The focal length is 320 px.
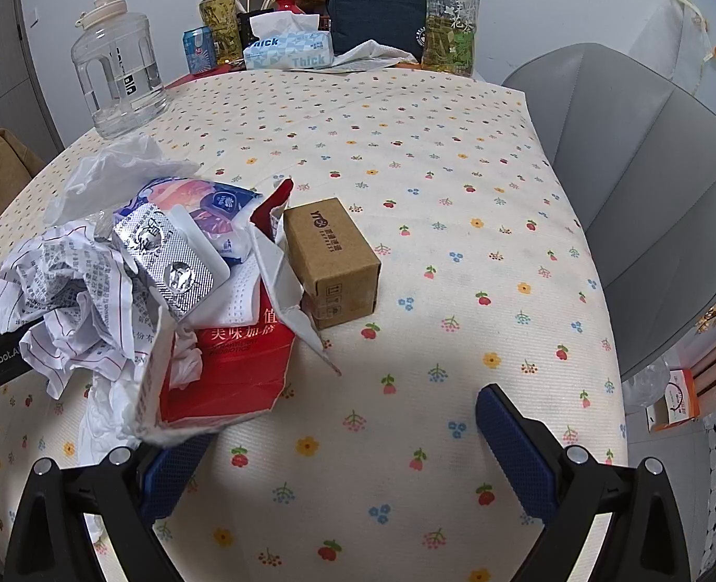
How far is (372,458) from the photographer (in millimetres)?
101

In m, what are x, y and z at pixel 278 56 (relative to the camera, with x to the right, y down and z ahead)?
(-0.120, -0.366, 0.389)

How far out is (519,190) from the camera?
202mm

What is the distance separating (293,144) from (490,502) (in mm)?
262

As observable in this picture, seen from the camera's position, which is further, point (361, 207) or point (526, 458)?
point (361, 207)

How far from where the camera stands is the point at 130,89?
11.13 inches

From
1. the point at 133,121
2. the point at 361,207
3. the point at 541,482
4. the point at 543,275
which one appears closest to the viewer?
the point at 541,482

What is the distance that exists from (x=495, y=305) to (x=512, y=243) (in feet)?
0.162

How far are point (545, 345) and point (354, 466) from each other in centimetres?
9.8

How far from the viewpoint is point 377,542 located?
0.082 meters

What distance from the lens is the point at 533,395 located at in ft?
0.371

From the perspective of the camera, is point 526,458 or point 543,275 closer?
point 526,458

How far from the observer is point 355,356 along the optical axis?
125mm

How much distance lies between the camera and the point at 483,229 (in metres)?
0.174

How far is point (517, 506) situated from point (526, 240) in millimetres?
141

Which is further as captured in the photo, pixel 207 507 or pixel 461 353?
pixel 461 353

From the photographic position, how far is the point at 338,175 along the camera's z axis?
204 mm

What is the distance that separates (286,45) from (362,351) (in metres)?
0.496

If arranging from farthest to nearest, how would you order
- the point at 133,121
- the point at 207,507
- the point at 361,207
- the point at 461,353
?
the point at 133,121 > the point at 361,207 > the point at 461,353 > the point at 207,507

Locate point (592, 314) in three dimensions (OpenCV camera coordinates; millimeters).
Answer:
(126, 12, 138)

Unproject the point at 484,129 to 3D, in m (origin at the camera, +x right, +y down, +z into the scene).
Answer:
(0.125, -0.158, 0.269)

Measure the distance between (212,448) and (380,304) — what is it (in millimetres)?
92

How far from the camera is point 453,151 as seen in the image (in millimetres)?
232
